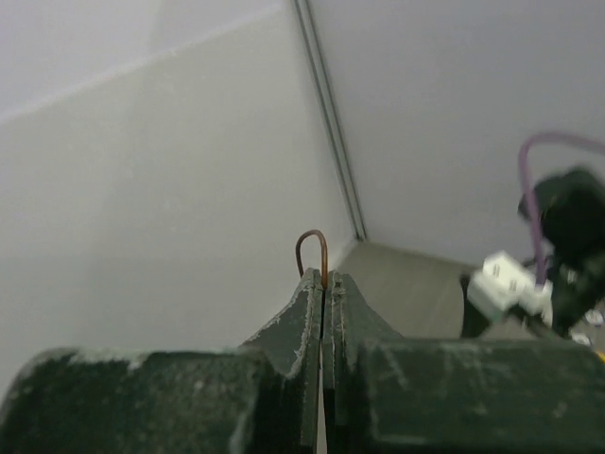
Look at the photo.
**From this vantage point, how far off is the spot at pixel column 563, row 133, in centimetres?**
Its depth is about 65.4 centimetres.

**From this vantage point, how far off is the spot at pixel column 218, row 100, in centimetres?**
Its depth is about 71.1 centimetres.

**From this vantage point, how far off is the spot at pixel column 376, row 205, in centimetres?**
Its depth is about 101.5 centimetres.

**From this vantage point, how far off is the spot at pixel column 492, row 179, in centimetres?**
Its depth is about 78.3 centimetres.

